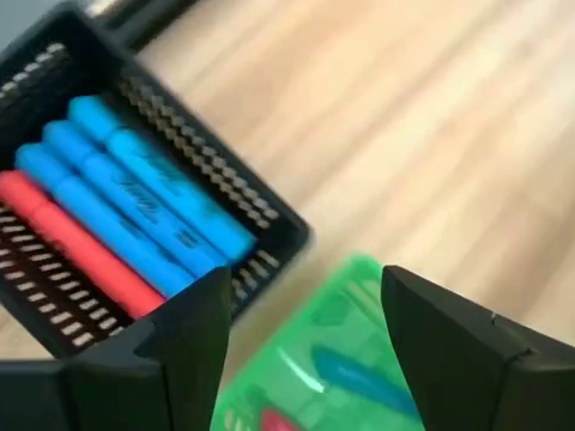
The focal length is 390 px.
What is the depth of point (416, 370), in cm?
8.6
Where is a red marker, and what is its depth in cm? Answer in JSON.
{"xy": [123, 286], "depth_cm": 20.6}
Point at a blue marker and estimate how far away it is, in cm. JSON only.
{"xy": [116, 232], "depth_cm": 20.3}
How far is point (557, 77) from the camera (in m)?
0.249
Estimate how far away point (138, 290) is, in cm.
20.6
